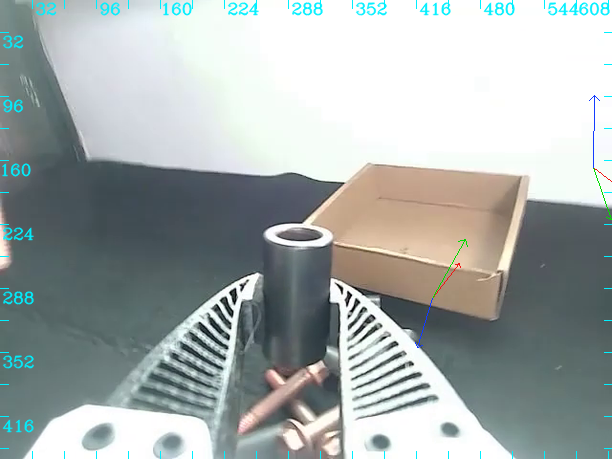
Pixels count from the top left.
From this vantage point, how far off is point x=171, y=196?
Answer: around 54.6 cm
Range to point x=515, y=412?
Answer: around 22.8 cm
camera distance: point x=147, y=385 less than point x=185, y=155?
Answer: yes
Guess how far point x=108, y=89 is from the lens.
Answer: around 64.5 cm
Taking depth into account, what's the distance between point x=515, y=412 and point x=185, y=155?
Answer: around 54.6 cm
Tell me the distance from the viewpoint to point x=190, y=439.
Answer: around 7.1 cm
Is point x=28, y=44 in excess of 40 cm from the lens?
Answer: yes
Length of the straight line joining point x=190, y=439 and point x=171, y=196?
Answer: around 50.8 cm
